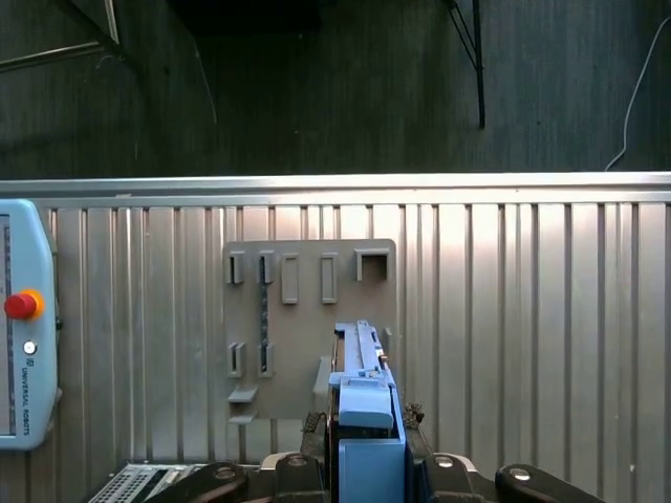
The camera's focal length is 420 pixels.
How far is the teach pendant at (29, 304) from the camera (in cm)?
48.4
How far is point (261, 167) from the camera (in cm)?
129.3
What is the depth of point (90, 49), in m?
1.127
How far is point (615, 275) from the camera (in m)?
0.491
